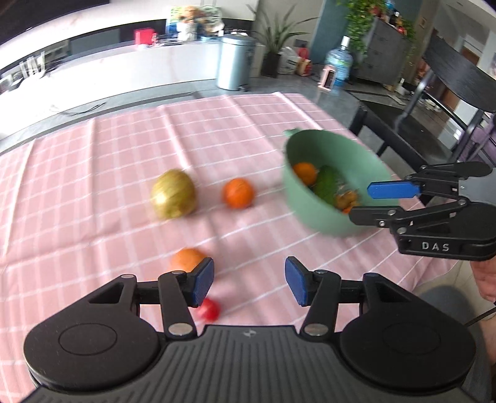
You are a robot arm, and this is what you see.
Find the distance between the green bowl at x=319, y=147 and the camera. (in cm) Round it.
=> Around 39 cm.
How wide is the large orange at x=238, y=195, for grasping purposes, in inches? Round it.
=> It measures about 2 in.
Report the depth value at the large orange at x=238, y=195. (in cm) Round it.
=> About 32 cm from the camera.
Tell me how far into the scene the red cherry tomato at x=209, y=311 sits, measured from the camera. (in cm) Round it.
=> It's about 22 cm away.
